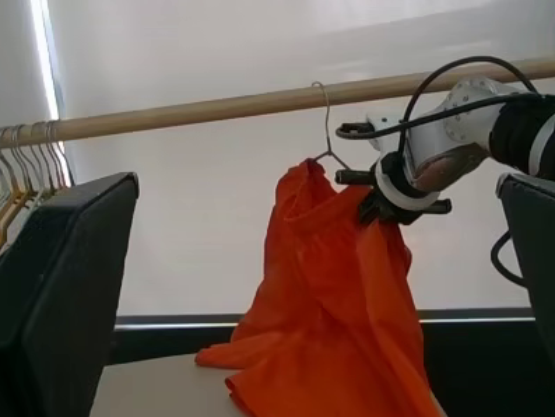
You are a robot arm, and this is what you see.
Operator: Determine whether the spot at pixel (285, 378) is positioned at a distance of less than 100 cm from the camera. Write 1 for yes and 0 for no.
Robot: 1
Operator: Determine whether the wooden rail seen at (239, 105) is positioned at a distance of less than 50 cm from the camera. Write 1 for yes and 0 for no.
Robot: 0
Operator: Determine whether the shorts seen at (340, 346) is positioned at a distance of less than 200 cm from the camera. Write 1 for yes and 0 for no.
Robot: 1
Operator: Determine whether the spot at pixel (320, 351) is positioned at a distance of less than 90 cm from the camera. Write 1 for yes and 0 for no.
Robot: 1
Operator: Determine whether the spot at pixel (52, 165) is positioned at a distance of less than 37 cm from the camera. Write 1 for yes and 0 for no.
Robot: 0
